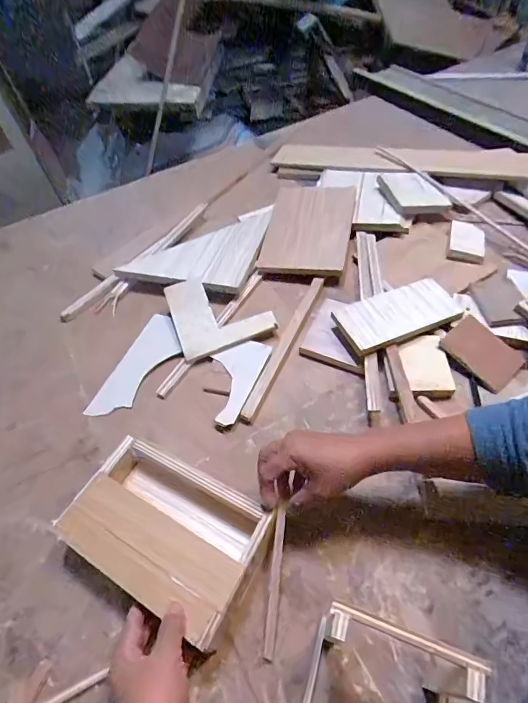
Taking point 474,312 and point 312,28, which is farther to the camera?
point 312,28

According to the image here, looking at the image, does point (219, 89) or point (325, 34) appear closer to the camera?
point (325, 34)

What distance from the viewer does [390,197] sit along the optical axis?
81.0cm

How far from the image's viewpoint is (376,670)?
0.380 m

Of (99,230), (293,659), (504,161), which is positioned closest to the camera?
(293,659)

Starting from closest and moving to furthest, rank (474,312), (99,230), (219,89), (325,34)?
(474,312) → (99,230) → (325,34) → (219,89)

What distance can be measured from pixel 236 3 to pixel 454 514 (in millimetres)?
1629

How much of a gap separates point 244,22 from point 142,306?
53.85 inches

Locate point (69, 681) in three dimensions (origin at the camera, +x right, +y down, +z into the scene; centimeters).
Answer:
(-19.7, 33.4, 39.0)

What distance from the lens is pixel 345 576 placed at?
17.01 inches

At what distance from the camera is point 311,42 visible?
53.98 inches

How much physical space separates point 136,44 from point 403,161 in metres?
1.341

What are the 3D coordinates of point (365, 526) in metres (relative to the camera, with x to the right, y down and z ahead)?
(0.122, 0.210, 0.463)

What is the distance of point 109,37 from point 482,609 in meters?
2.190

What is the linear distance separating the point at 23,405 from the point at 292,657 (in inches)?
20.19

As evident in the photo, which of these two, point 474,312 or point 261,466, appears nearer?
point 261,466

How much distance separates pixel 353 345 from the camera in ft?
1.947

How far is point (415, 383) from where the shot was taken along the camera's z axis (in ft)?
1.811

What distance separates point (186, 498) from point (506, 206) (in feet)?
2.590

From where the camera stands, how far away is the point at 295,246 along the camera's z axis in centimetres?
77.2

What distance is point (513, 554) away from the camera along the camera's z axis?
42.5 cm

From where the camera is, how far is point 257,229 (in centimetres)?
83.0

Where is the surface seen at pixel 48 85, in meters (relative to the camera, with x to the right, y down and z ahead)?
(-0.987, -1.215, 1.764)
